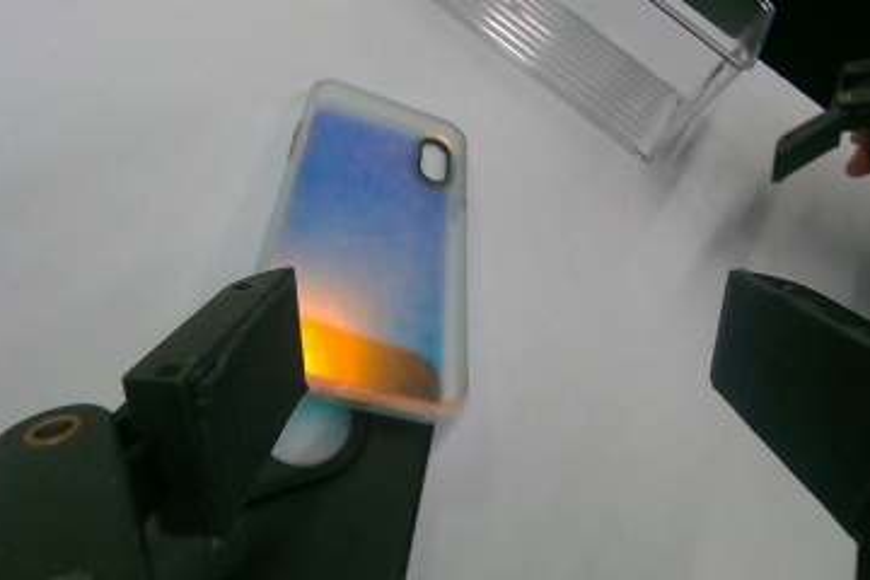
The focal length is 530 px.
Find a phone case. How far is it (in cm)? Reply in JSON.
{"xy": [366, 233], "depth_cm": 21.0}
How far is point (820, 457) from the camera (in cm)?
7.7
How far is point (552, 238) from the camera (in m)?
0.251
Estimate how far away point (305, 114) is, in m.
0.230
